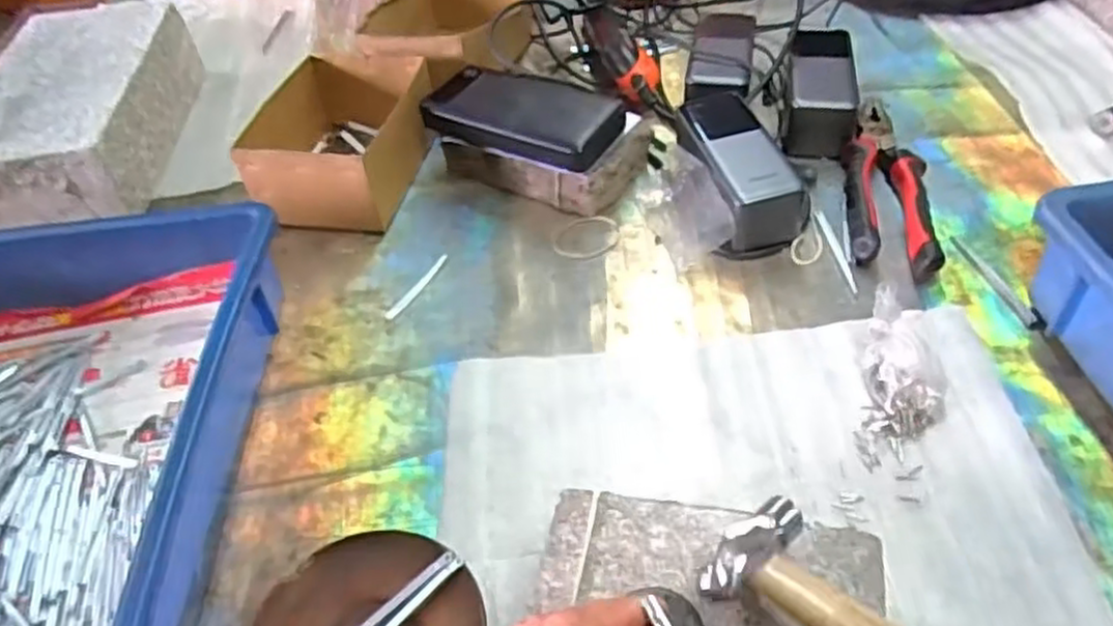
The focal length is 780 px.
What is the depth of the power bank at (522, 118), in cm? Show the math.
Edge pixels: (428, 94), (613, 143)
True size across the line of sight ≈ 15.2 cm
Size in pixels = √((613 - 428)² + (143 - 94)²) = 191 px
Depth = focal length · true size / size in pixels = 780 · 15.2 / 191 = 62.1 cm
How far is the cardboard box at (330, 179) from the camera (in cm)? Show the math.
Edge pixels: (233, 145), (428, 145)
True size across the line of sight ≈ 16.2 cm
Size in pixels = 428 - 233 = 195 px
Depth = focal length · true size / size in pixels = 780 · 16.2 / 195 = 64.8 cm
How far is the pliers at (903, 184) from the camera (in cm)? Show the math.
Edge pixels: (879, 99), (915, 284)
True size across the line of sight ≈ 14.5 cm
Size in pixels = √((915 - 879)² + (284 - 99)²) = 188 px
Depth = focal length · true size / size in pixels = 780 · 14.5 / 188 = 60.2 cm
